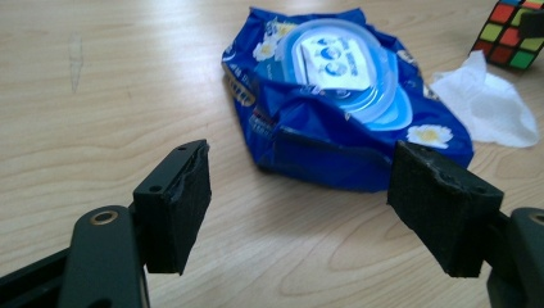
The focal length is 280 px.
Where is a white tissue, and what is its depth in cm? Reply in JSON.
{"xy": [488, 107], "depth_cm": 23.9}
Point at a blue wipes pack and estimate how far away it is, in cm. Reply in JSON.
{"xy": [340, 96], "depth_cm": 17.9}
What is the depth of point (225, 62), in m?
0.22
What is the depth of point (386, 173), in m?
0.15
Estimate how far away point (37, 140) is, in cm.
17.0
